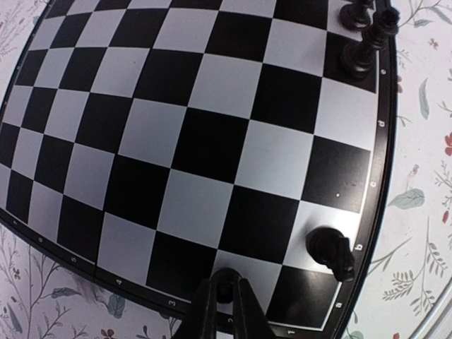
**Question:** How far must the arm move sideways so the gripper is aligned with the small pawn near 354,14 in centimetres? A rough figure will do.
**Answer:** 7cm to the right

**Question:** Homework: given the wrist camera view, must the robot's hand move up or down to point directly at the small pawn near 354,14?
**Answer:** up

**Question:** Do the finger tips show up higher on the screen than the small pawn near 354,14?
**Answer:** no

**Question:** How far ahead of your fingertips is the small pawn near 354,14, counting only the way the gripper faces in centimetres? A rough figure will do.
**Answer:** 7cm

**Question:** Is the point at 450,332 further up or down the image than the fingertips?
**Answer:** down

